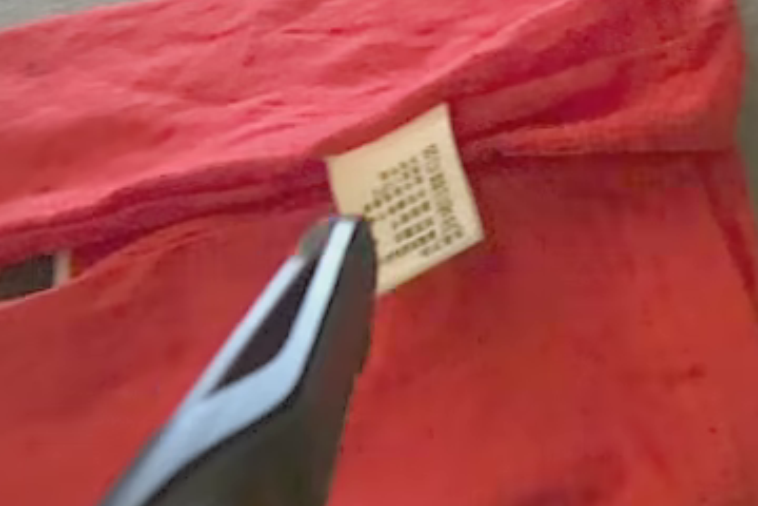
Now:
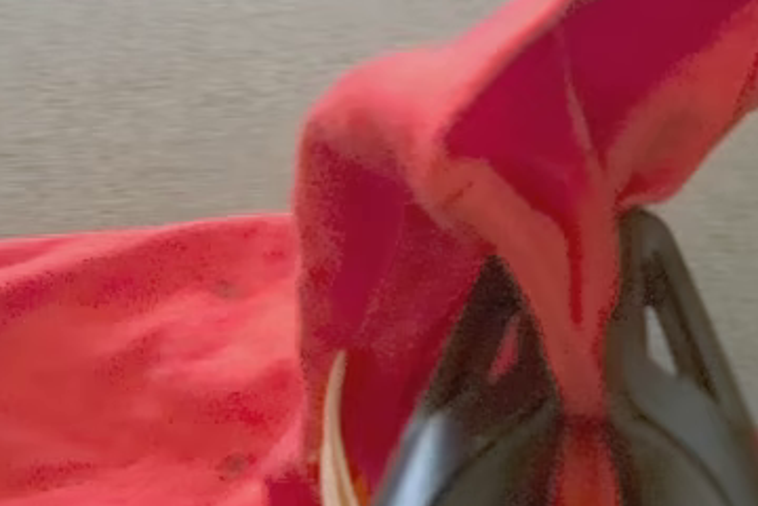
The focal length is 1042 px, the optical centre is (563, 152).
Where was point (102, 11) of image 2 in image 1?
out of view
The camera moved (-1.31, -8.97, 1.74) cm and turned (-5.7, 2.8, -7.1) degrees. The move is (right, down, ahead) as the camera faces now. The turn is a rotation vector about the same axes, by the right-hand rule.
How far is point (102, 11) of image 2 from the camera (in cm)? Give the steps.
Match in image 1: out of view, so can't triangulate
Estimated depth: about 28.0 cm
